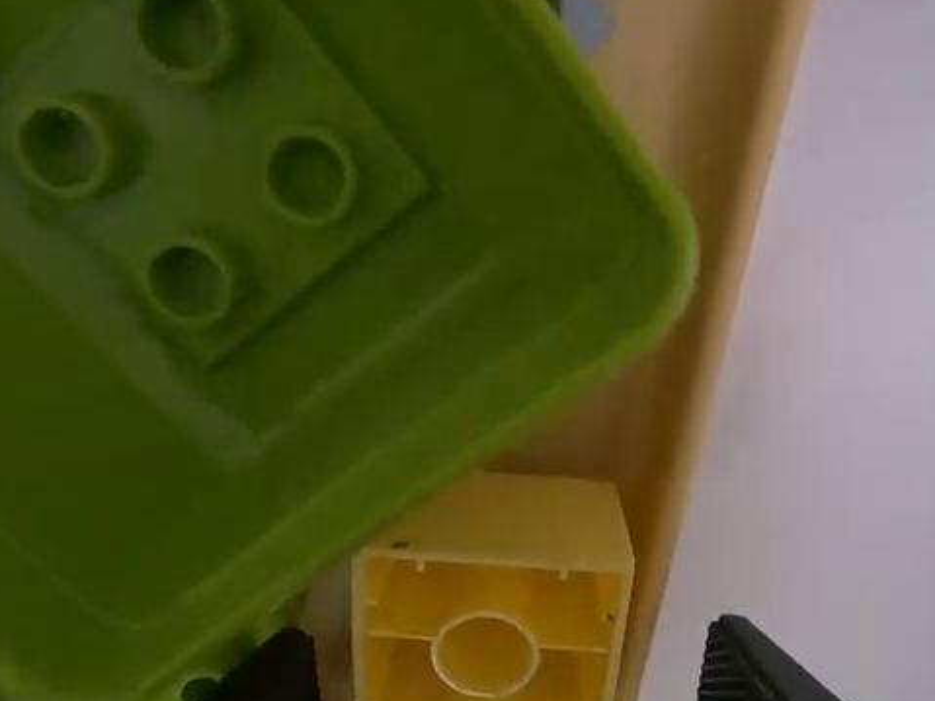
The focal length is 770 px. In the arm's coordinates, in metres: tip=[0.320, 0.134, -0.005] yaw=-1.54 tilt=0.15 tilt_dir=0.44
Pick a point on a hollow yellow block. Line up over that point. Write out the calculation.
Hollow yellow block: pixel (494, 526)
Spot straight below the gripper: (504, 666)
Error right in the picture ≈ -0.001 m
Error up in the picture ≈ 0.018 m
Picture right, in the arm's axes = (cos(yaw), sin(yaw)) = (cos(-1.54), sin(-1.54)) = (0.031, -1.000)
Picture up, in the arm's axes = (-sin(yaw), cos(yaw)) = (1.000, 0.031)
Move = error right × picture right + error up × picture up = -0.001 × (0.031, -1.000) + 0.018 × (1.000, 0.031) = (0.018, 0.002) m
Goal = tip + move = (0.320, 0.134) + (0.018, 0.002) = (0.338, 0.136) m
Length of the move = √(0.018² + 0.002²) = 0.018 m
Lined up to begin with (within 0.02 m)? 0.018 < 0.02, so yes
